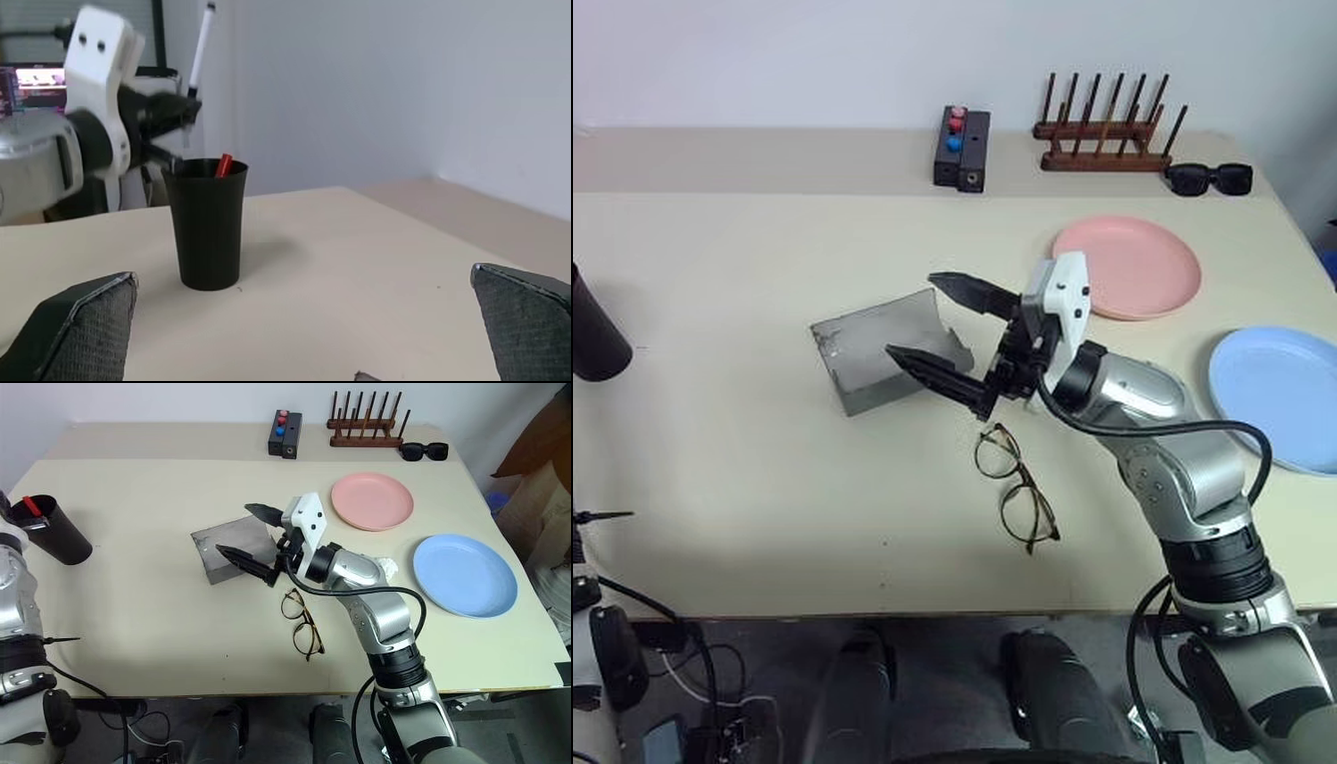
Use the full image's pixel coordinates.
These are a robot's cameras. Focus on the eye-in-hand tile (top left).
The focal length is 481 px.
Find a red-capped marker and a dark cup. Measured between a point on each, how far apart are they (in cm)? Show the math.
Red-capped marker: pixel (223, 166), depth: about 46.7 cm
Dark cup: pixel (210, 222), depth: about 42.8 cm
Gap in the image plane: about 5.8 cm
Depth gap = 46.7 - 42.8 = 3.9 cm
Total distance = sqrt(gap in the image plane^2 + depth gap^2) = sqrt(5.8^2 + 3.9^2) = 7.0 cm
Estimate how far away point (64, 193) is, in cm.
33.2
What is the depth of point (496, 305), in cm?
9.0
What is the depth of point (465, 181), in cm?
79.8
